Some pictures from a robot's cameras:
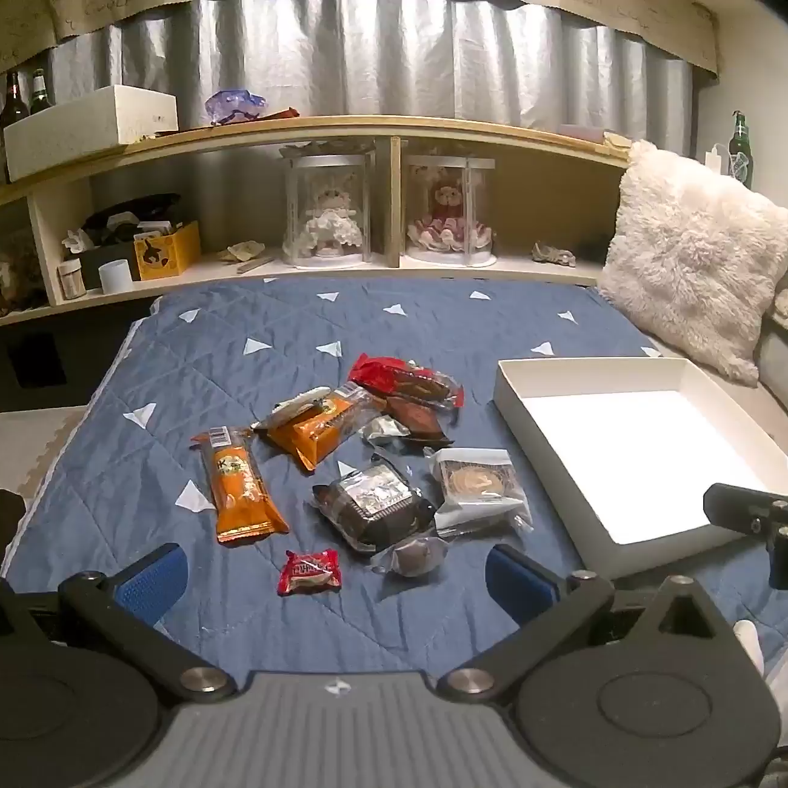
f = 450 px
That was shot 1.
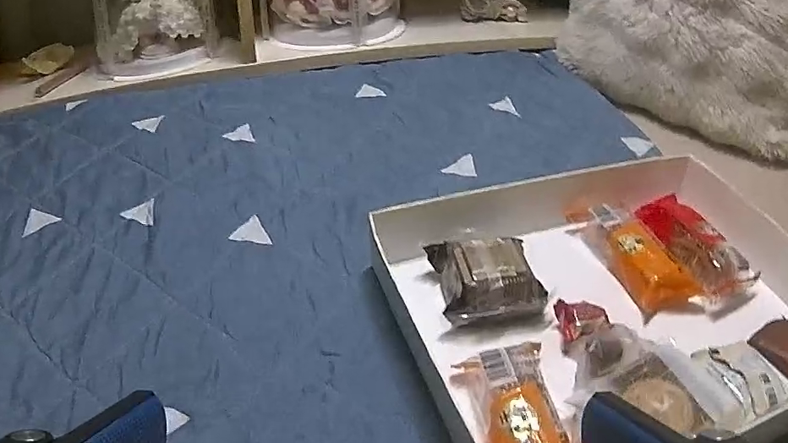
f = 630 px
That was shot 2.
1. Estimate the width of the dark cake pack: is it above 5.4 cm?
Yes
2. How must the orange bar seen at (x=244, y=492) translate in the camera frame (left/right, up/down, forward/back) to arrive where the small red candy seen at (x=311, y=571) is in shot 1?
5.4 cm to the right; 5.1 cm down; 4.0 cm back
